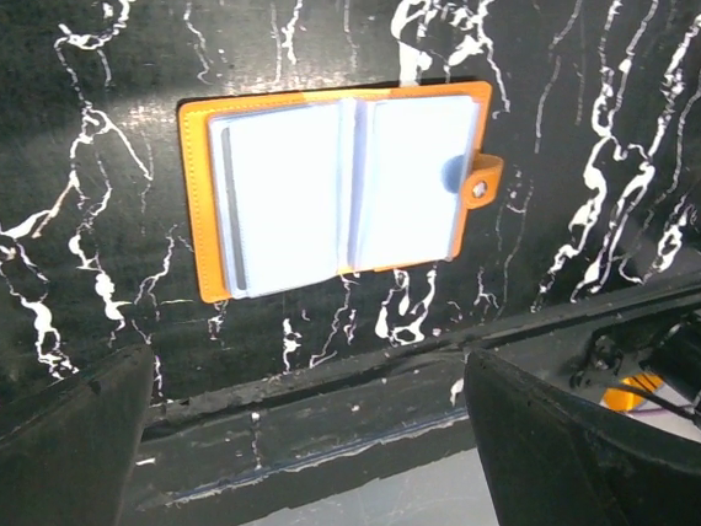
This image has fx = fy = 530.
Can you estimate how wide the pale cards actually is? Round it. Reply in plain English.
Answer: The pale cards: about 3 in.
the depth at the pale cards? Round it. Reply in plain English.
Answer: About 10 in from the camera.
